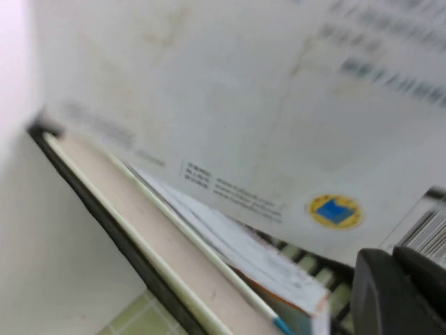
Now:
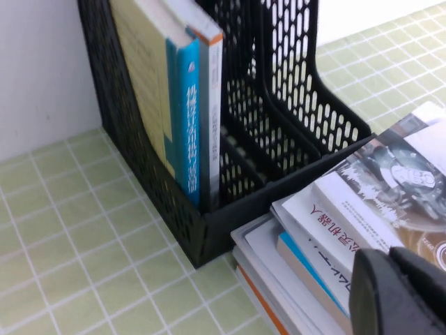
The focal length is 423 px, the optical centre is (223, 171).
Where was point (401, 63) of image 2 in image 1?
out of view
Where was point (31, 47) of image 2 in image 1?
[45, 260]
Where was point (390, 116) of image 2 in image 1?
out of view
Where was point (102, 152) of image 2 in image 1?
[157, 325]
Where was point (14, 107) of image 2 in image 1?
[44, 321]
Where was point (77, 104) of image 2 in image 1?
[114, 282]
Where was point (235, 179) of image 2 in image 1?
out of view
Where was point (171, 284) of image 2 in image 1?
out of view
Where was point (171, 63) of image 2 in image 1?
out of view
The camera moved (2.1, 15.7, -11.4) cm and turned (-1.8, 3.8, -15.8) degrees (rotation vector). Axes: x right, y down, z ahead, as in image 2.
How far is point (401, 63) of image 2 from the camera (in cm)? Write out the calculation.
Match in image 1: out of view, so can't triangulate
Estimated depth ≈ 81.7 cm
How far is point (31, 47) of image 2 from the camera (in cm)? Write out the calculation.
Match in image 1: (45, 260)
Lens distortion: small
Without the rotation = (45, 260) rotated by (1.8, -3.8, 15.8) degrees = (-4, 192)
Shift in y = 192 - 47 = 145 px
Pixels from centre = 192 - 171 = 21 px
Depth = (focal length × move down - pixels from centre × move ahead) / shift = (423 × 15.7 - 21 × (-11.4)) / 145 = (6641.1 - (-239.4)) / 145 = 6880.5 / 145 = 47.5 cm
